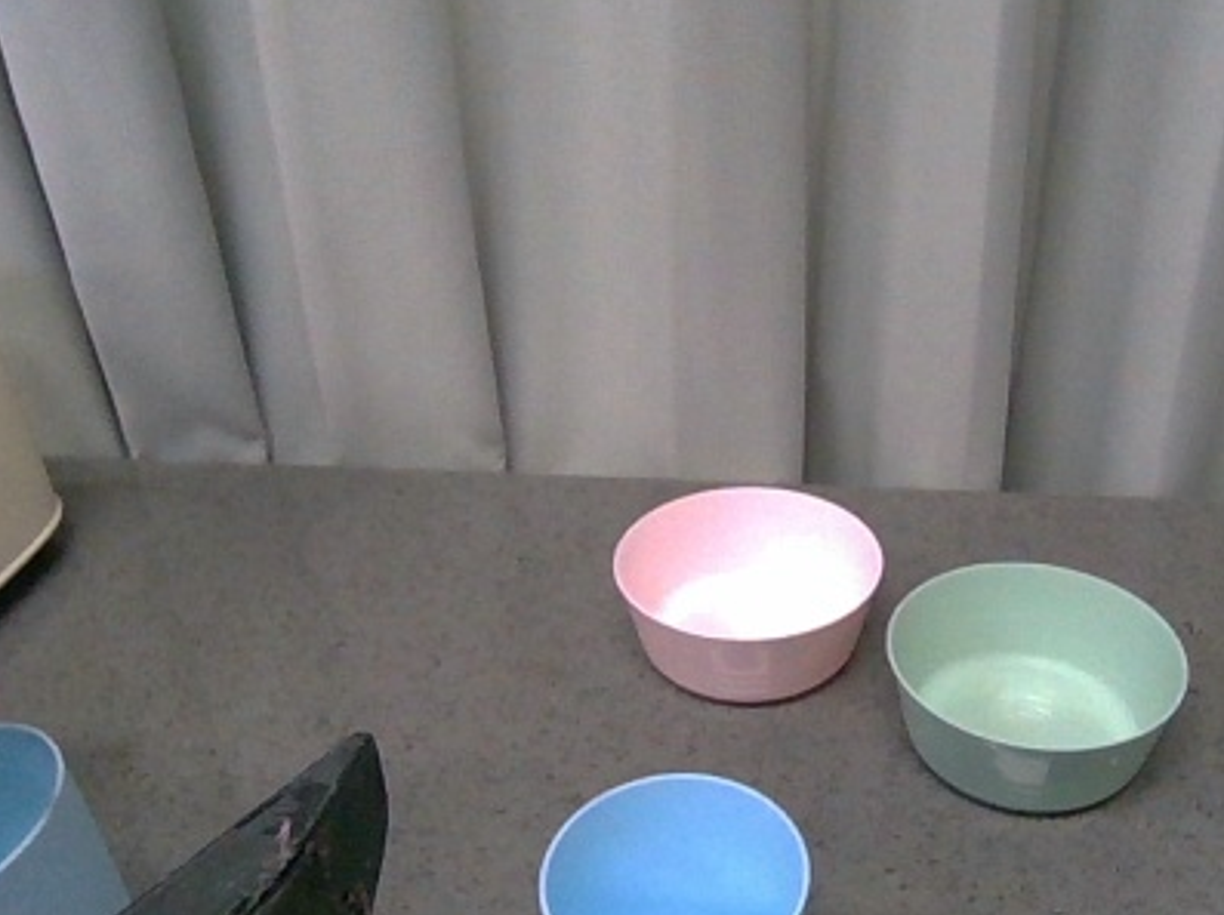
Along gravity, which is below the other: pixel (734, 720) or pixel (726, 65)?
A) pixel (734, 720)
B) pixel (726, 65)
A
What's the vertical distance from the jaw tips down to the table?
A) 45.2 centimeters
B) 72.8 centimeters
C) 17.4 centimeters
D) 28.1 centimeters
D
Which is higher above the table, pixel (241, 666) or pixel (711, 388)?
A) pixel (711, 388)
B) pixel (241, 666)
A
